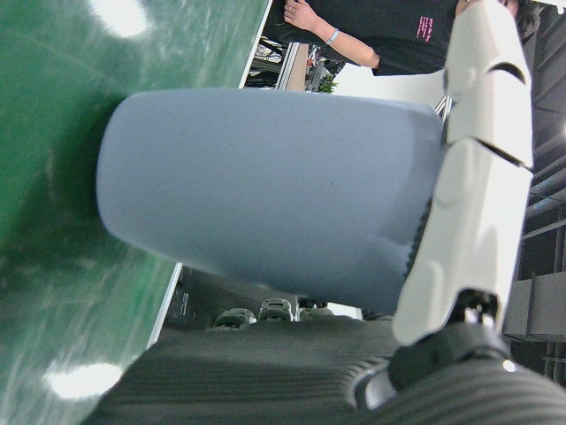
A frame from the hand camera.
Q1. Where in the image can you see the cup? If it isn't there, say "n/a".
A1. column 265, row 187

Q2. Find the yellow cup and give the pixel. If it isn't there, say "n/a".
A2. n/a

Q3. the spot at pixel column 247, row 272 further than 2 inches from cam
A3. Yep

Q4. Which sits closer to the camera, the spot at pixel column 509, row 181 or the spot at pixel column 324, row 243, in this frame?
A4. The spot at pixel column 509, row 181

